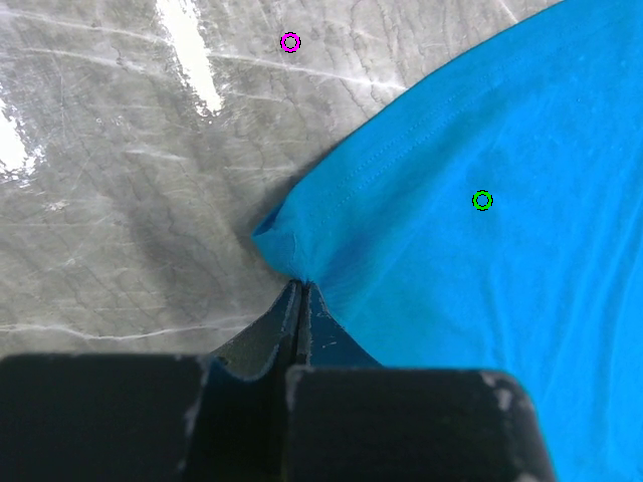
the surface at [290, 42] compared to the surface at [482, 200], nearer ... The surface at [290, 42]
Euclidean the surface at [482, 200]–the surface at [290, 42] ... 127 millimeters
